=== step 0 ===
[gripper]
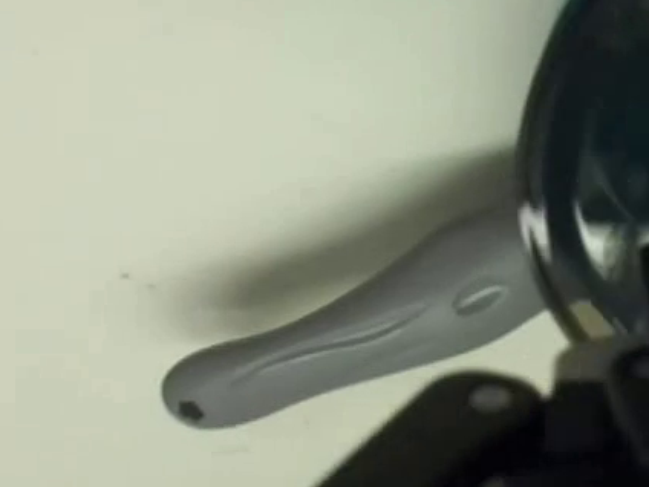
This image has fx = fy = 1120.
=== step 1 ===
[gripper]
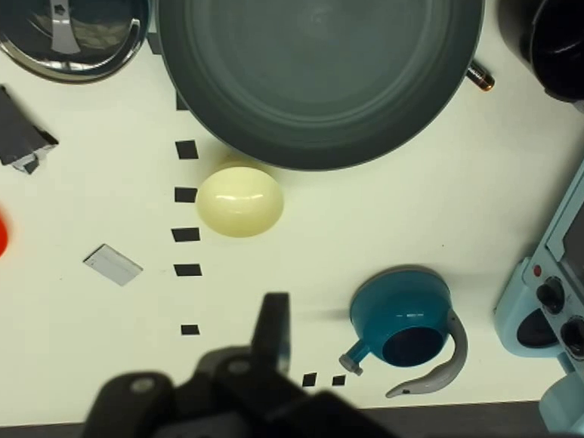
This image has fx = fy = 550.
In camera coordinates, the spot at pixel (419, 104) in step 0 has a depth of 9in.
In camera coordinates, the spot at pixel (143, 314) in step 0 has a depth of 11in.
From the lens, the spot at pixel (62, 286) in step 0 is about 11in away.
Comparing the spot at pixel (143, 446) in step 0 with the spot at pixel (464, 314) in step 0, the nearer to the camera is the spot at pixel (464, 314) in step 0.
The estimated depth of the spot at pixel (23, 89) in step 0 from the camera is 10in.
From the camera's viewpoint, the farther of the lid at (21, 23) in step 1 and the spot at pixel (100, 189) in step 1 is the spot at pixel (100, 189) in step 1.
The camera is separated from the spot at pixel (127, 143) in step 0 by 10in.
